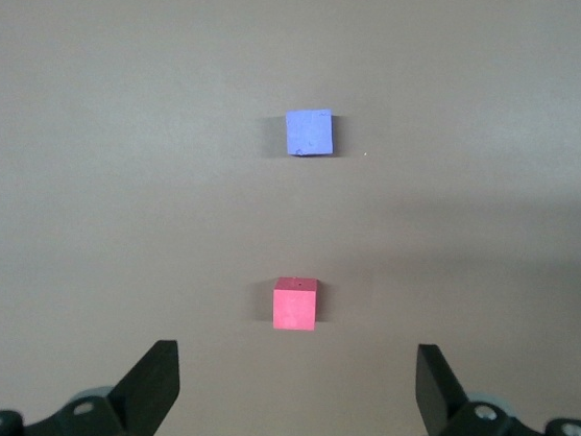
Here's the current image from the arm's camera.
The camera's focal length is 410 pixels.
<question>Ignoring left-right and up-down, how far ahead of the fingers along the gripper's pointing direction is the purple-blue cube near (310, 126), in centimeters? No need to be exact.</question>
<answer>40 centimeters ahead.</answer>
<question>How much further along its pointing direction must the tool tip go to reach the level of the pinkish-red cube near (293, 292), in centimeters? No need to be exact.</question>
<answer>I'd say 41 centimeters.</answer>
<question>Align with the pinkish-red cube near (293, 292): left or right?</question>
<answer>It's left for the pinkish-red cube near (293, 292).</answer>
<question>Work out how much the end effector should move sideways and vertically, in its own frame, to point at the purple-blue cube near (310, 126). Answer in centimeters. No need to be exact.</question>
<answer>You'd move 1 centimeter to the left and 15 centimeters up.</answer>
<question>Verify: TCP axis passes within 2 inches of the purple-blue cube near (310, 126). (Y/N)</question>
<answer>N</answer>
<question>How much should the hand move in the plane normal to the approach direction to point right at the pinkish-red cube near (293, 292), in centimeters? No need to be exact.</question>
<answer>The in-plane displacement from the gripper axis to the pinkish-red cube near (293, 292) amounts to 3 centimeters left and 9 centimeters down.</answer>
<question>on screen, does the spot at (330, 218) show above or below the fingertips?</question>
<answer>The spot at (330, 218) appears above the fingertips in the shot.</answer>
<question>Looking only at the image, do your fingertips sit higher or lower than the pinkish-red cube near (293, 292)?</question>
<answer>In the image, the fingertips appear lower than the pinkish-red cube near (293, 292).</answer>
